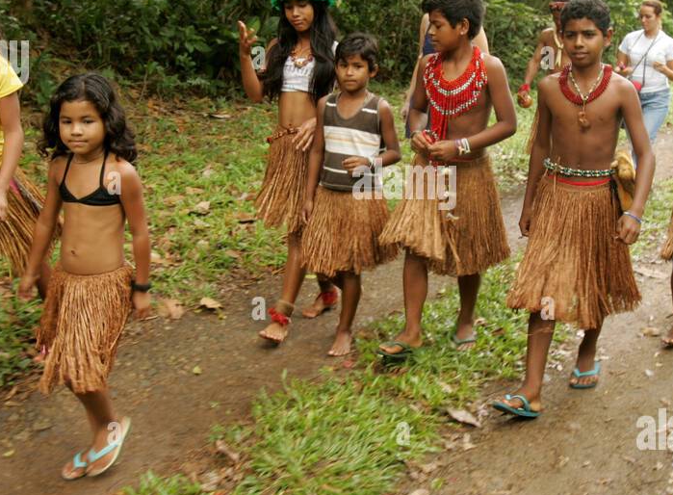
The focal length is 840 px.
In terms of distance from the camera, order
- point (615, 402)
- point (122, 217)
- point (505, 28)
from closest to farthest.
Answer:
point (122, 217) < point (615, 402) < point (505, 28)

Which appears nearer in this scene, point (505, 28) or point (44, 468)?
point (44, 468)

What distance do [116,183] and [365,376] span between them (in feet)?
5.38

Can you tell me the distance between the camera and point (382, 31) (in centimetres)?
1166

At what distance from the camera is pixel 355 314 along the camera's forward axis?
511 cm

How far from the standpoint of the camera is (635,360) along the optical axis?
467cm

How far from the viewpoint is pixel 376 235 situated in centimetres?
449

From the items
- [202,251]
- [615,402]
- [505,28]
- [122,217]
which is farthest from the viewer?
[505,28]

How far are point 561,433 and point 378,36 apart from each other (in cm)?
865

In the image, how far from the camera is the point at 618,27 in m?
16.5

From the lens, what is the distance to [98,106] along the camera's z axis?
11.0 feet

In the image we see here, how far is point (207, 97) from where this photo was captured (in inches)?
376

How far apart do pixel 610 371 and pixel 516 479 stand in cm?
129

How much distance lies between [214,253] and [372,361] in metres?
1.92

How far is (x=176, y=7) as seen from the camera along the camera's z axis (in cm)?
955

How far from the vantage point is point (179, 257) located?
5.91 metres

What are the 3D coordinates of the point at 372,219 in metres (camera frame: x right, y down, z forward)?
(0.19, -0.15, 4.47)

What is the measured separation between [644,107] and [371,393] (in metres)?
4.51

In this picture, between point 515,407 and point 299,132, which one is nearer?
point 515,407

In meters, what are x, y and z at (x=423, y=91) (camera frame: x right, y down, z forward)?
(0.46, -0.82, 4.41)

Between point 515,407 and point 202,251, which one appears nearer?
point 515,407

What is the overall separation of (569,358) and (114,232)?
2.60m

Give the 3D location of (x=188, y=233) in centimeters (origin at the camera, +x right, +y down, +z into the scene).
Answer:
(-108, -10, 628)
